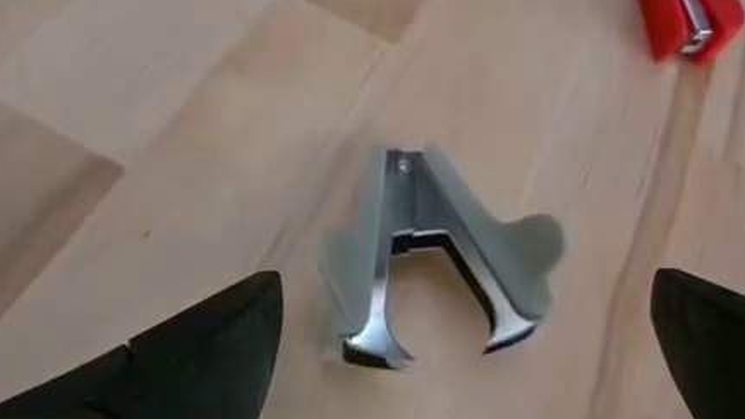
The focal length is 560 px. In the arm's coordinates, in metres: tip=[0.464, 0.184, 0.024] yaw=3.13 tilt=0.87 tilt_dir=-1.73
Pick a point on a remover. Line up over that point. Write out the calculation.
Remover: pixel (412, 205)
Going straight down, the gripper lands at: (450, 326)
Gap right in the image: about -0.011 m
Gap up in the image: about 0.025 m
Image right, in the arm's axes = (cos(yaw), sin(yaw)) = (cos(3.13), sin(3.13)) = (-1.000, 0.012)
Image up, in the arm's axes = (-sin(yaw), cos(yaw)) = (-0.012, -1.000)
Move = gap right * image right + gap up * image up = -0.011 * (-1.000, 0.012) + 0.025 * (-0.012, -1.000) = (0.011, -0.025) m
New position = tip + move = (0.464, 0.184) + (0.011, -0.025) = (0.475, 0.159) m
Distance to move = sqrt(0.011^2 + (-0.025)^2) = 0.027 m
Lined up to begin with (within 0.02 m)? 0.027 >= 0.02, so no
